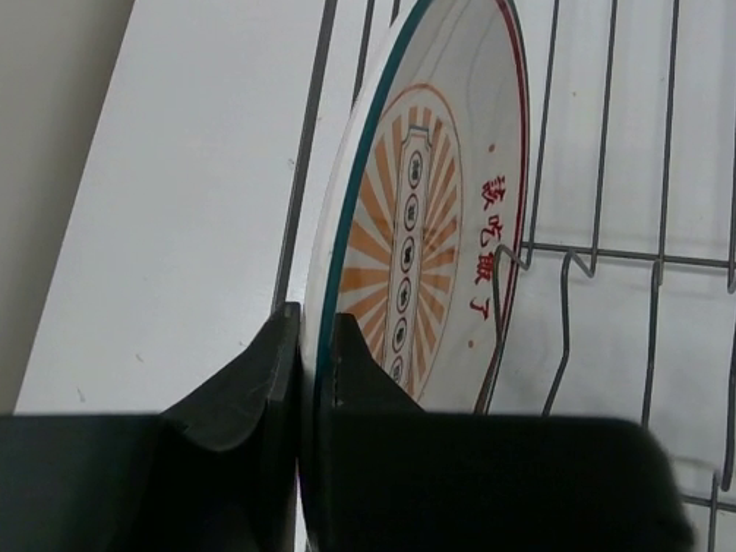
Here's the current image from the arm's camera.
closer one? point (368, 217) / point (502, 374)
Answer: point (368, 217)
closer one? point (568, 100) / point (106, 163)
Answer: point (568, 100)
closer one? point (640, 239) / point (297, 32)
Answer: point (640, 239)
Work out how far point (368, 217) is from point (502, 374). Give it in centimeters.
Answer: 18.6 cm
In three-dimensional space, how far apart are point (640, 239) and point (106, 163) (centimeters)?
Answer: 34.0 cm
